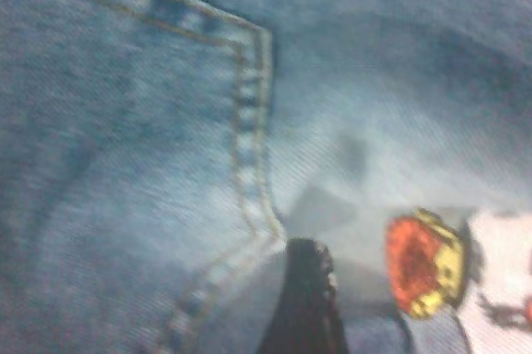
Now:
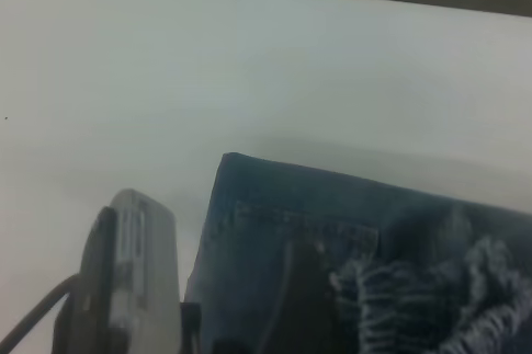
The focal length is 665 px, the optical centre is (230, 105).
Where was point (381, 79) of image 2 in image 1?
out of view
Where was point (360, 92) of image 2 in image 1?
out of view
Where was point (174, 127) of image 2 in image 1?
out of view
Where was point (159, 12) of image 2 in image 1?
out of view
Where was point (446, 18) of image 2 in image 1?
out of view
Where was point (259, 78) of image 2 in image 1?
out of view
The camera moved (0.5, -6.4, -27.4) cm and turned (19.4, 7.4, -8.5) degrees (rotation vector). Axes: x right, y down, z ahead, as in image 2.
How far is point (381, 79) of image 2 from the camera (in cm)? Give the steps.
Same point in image 1: out of view, so can't triangulate
Estimated depth ≈ 47.4 cm
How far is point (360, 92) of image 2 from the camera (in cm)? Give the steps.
Same point in image 1: out of view, so can't triangulate
Estimated depth ≈ 47.9 cm
